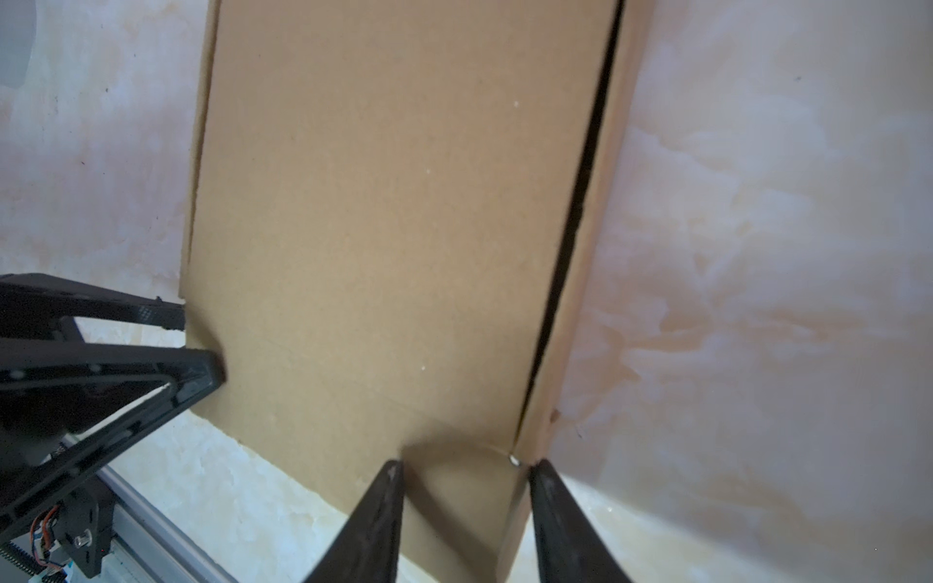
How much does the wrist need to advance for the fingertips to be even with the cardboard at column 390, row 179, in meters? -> The cardboard at column 390, row 179: 0.041m.
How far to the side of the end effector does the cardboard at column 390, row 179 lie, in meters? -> Best guess: 0.021m left.
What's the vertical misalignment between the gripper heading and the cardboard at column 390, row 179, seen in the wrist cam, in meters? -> Approximately 0.072m up.
